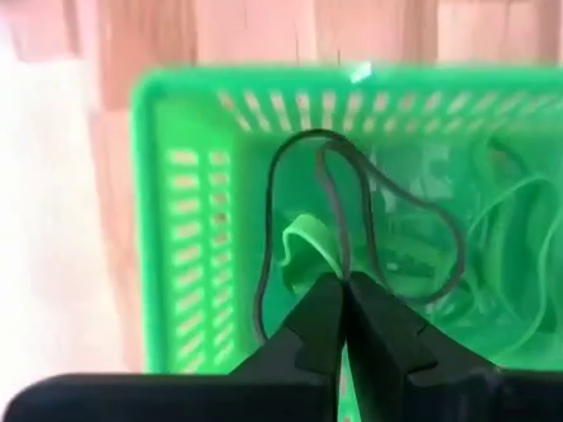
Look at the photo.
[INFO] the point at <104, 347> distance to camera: 173 mm
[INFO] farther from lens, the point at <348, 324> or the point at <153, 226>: the point at <153, 226>
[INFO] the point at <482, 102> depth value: 109 mm
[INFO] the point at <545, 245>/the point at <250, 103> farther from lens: the point at <545, 245>
